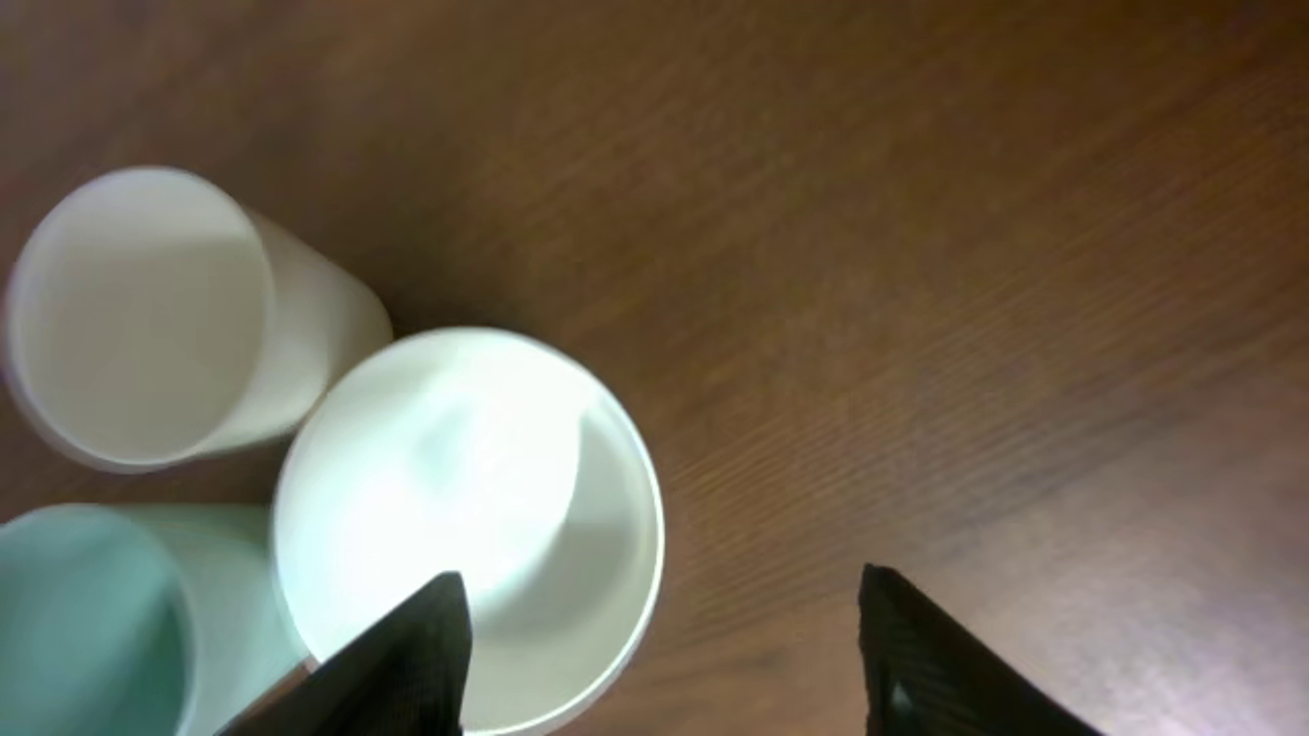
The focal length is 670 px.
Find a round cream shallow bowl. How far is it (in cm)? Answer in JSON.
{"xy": [561, 610], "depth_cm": 23.2}
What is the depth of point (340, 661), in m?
0.068
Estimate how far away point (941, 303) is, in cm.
23.1
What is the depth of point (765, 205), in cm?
24.0
